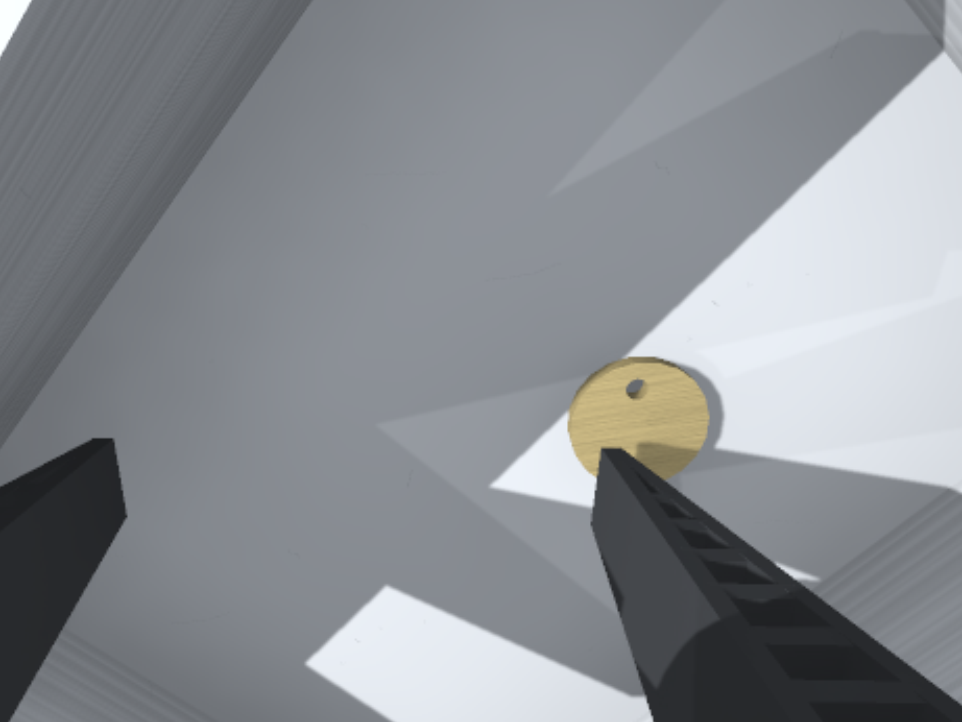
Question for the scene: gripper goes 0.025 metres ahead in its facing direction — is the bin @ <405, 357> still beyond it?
no
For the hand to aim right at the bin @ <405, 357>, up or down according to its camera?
up
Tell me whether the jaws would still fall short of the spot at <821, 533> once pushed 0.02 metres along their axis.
no
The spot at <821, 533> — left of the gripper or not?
no
